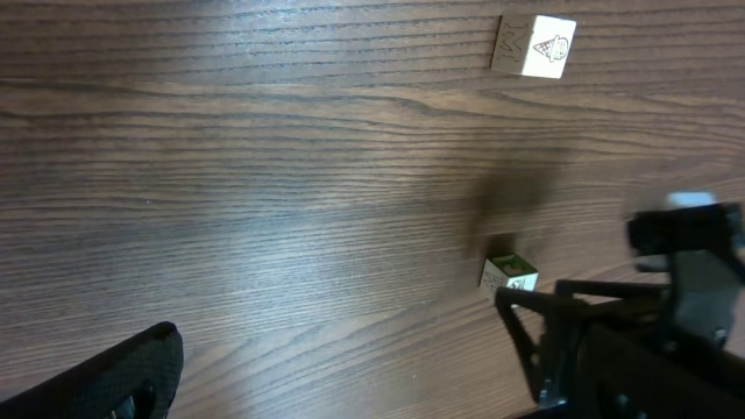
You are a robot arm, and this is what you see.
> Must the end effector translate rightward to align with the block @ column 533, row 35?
Yes
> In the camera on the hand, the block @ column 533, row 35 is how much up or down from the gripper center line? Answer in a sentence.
Moving 6.8 cm up aligns it.
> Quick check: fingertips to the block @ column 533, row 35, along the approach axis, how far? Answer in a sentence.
That'd be 14.9 cm.
